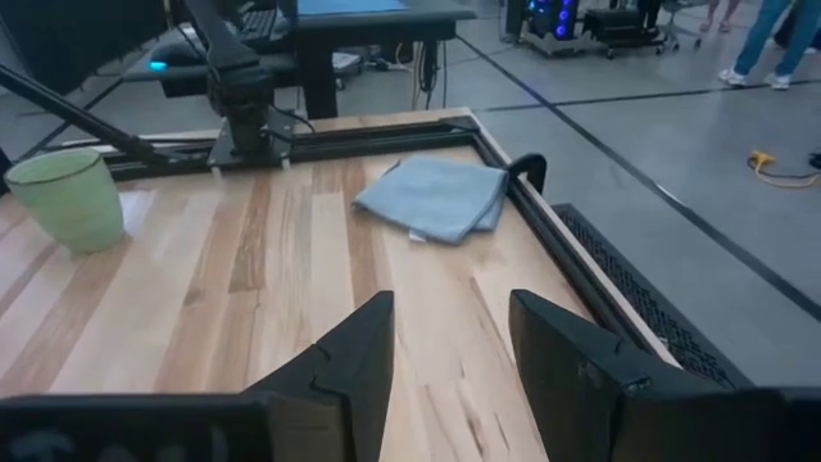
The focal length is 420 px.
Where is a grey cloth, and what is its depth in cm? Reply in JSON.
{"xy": [438, 196], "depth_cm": 55.7}
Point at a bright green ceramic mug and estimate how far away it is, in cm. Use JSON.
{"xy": [60, 181], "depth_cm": 43.5}
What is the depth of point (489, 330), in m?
0.394
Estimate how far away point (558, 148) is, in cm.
254.0
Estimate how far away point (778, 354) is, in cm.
133.9
